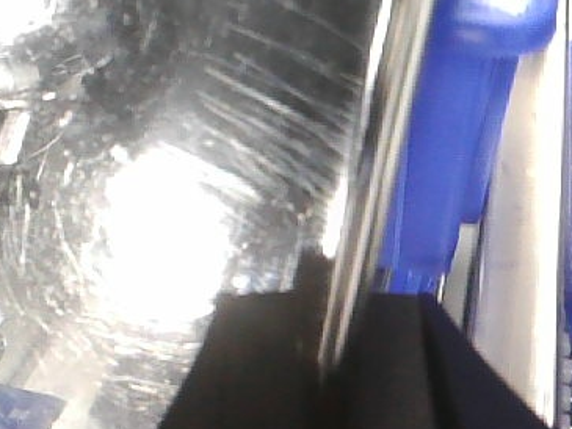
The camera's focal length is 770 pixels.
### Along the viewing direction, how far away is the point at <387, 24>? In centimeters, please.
14.2 centimetres

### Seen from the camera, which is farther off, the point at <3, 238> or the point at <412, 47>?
the point at <3, 238>

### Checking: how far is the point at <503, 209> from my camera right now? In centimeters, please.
41.1 centimetres

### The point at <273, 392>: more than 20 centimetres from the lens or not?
no

